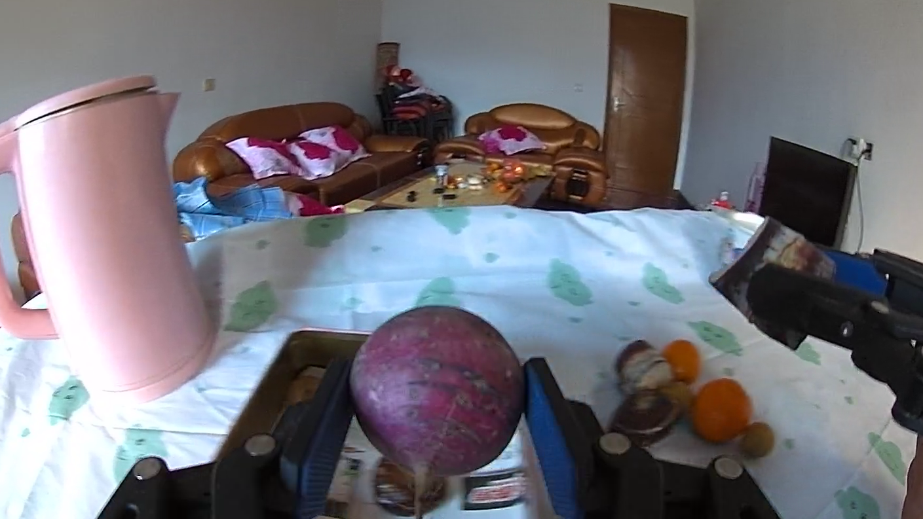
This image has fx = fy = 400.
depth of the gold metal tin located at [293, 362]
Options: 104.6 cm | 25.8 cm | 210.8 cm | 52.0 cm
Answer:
25.8 cm
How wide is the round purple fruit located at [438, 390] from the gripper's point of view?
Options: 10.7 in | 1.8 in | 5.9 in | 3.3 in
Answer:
1.8 in
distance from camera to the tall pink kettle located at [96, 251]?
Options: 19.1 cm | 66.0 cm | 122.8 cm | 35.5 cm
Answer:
19.1 cm
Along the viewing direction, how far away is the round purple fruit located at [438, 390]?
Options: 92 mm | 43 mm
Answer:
92 mm
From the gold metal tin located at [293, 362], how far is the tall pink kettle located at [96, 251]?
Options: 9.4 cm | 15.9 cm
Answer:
15.9 cm
